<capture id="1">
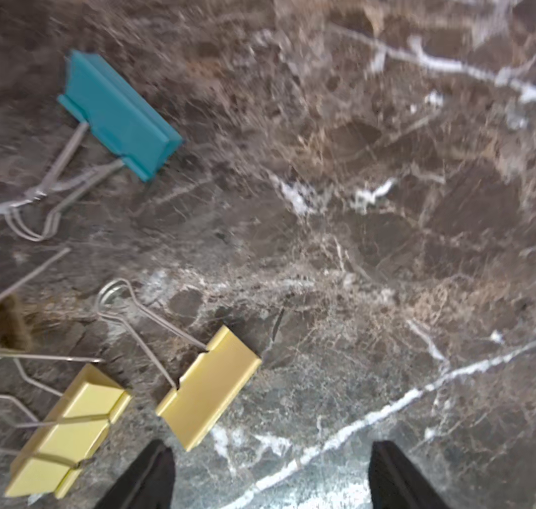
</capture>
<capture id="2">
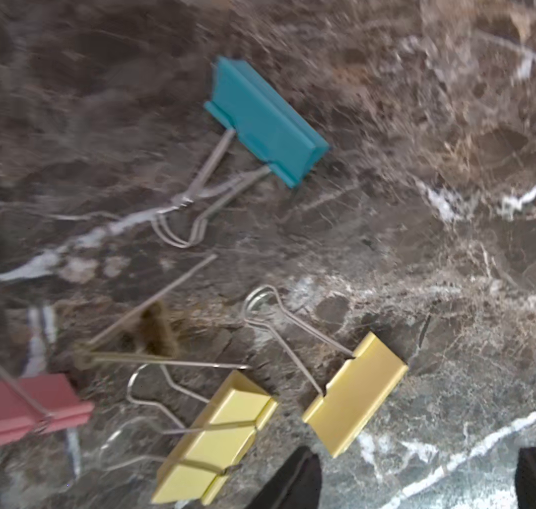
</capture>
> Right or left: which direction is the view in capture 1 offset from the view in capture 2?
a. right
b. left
a
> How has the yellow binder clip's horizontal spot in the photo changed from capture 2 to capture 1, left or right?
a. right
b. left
b
